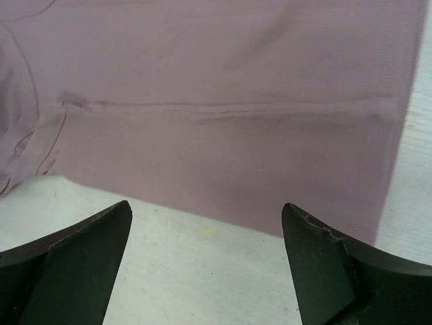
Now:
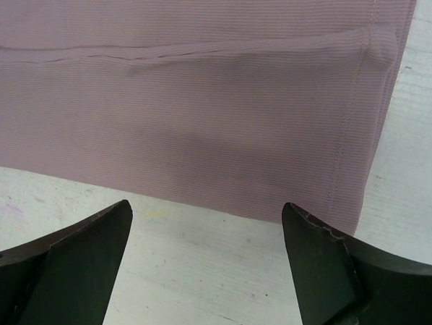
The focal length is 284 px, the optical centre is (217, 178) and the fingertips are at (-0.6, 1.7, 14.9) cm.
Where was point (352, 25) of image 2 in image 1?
[366, 95]
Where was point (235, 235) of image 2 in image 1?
[272, 253]
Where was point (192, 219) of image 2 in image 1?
[237, 238]
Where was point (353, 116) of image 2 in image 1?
[368, 160]
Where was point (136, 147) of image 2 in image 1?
[197, 177]
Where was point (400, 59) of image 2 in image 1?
[403, 120]
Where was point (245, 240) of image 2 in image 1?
[281, 258]
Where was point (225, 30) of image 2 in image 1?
[272, 95]
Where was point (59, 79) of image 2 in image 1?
[147, 126]
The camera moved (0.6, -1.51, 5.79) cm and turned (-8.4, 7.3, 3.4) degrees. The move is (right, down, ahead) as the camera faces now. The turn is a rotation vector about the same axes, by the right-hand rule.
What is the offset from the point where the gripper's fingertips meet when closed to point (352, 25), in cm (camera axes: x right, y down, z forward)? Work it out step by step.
Match in image 1: (366, 95)
Lens distortion: small
Without the rotation = (366, 95) rotated by (8.4, -7.3, -3.4) degrees = (323, 46)
Parallax in x = 323 - 352 = -29 px
Pixels from centre = 323 - 217 = 106 px
Depth = (focal length · move right - pixels from centre · move ahead) / parallax = (284 · 0.6 - 106 · 5.79) / (-29) = (170.4 - 613.74) / (-29) = -443.34 / (-29) = 15.3 cm
Right of the camera ≈ 7.4 cm
Down from the camera ≈ -8.4 cm
Offset = (right, down, depth) - fingertips = (7.4, -8.4, 15.3) - (-0.6, 1.7, 14.9) = (8.0, -10.1, 0.4) cm
Between the fingers? no
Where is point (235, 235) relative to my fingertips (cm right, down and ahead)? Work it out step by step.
Match in image 1: (272, 253)
Lens distortion: small
Without the rotation = (272, 253) rotated by (8.4, -7.3, -3.4) degrees = (237, 207)
Parallax in y = 207 - 235 = -28 px
Pixels from centre = 207 - 178 = 29 px
Depth = (focal length · move down - pixels from centre · move ahead) / parallax = (284 · (-1.51) - 29 · 5.79) / (-28) = (-428.84 - 167.91) / (-28) = -596.75 / (-28) = 21.3 cm
Right of the camera = (x - centre x) · depth / focal length = (235 - 217) · 21.3 / 284 = 1.4 cm
Down from the camera = (y - centre y) · depth / focal length = (235 - 178) · 21.3 / 284 = 4.3 cm
Offset = (right, down, depth) - fingertips = (1.4, 4.3, 21.3) - (-0.6, 1.7, 14.9) = (2.0, 2.6, 6.4) cm
Between the fingers? no
